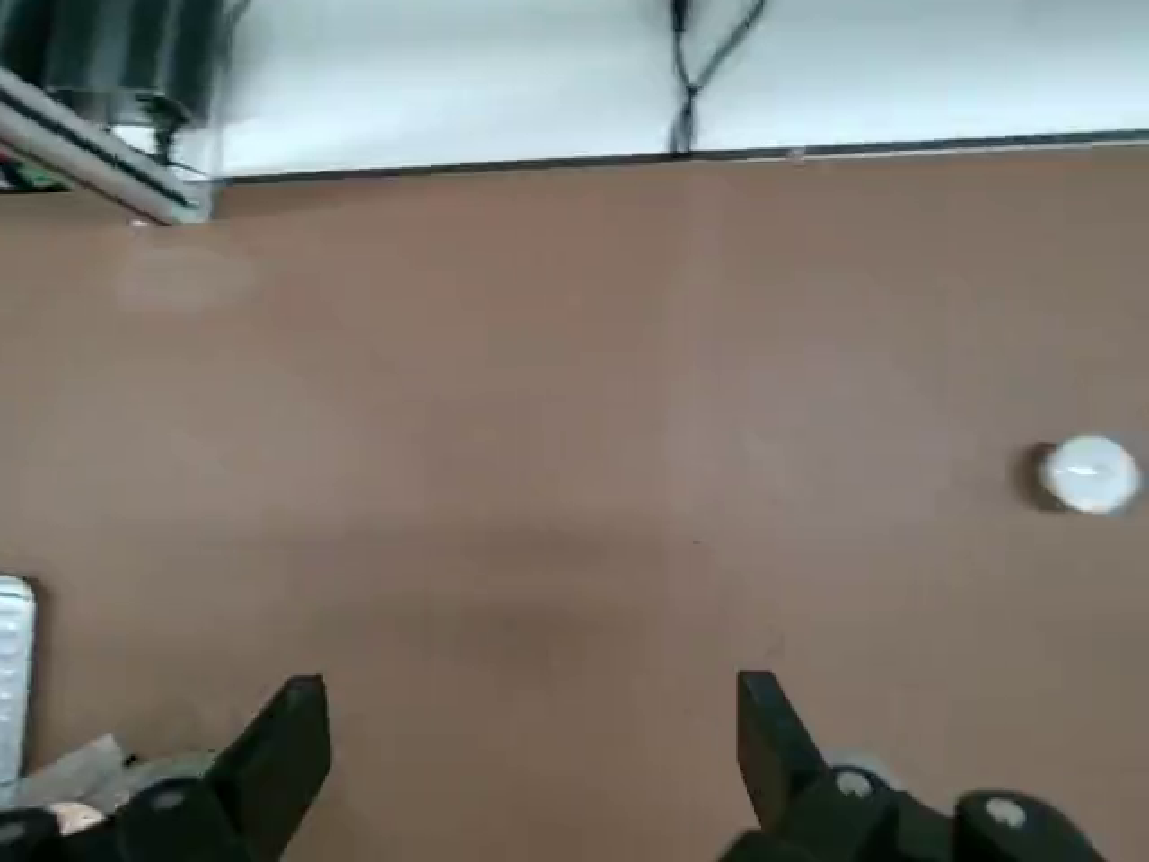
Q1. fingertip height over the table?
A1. approx. 39.0cm

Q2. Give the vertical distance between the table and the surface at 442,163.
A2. approx. 0.0cm

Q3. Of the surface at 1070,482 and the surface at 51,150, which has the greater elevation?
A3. the surface at 51,150

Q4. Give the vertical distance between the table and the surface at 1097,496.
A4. approx. 3.8cm

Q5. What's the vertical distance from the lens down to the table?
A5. approx. 54.7cm

